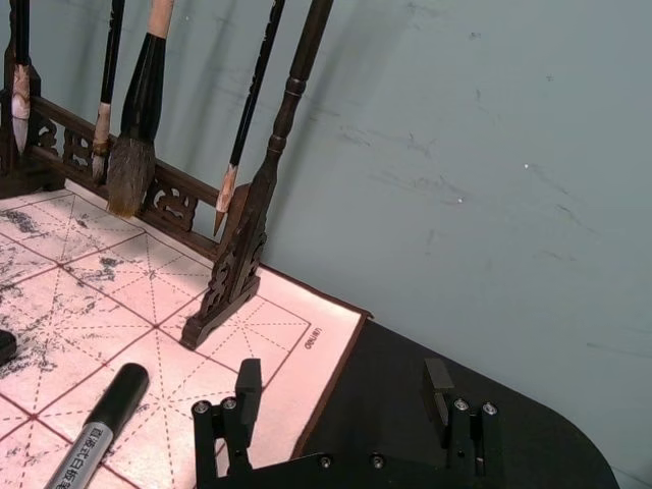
Q1. Is pixel (x=555, y=92) at less than 200mm from the camera? Yes or no?
A1. no

Q2. Estimate the true distance between pixel (x=449, y=283) and pixel (x=45, y=281). Tell me briefly.
A2. That's roughly 359mm.

Q3. Which one is closer to the lens, pixel (x=229, y=394) or pixel (x=641, y=258), in this image? Tell me briefly.
A3. Pixel (x=229, y=394) is closest.

Q4. Is it the case that pixel (x=554, y=424) lies farther from the camera than pixel (x=45, y=281)? Yes or no?
A4. yes

Q5. Determine whether pixel (x=82, y=401) is positioned at a distance of less than 400mm from the camera. Yes or no?
A5. yes

Q6. At what distance from the camera does pixel (x=449, y=283) appear? Tell me briefly.
A6. It's roughly 406mm from the lens.

Q7. I need the actual distance from pixel (x=641, y=258) to pixel (x=82, y=401), not the on-screen one. Tell me briefly.
A7. Roughly 449mm.

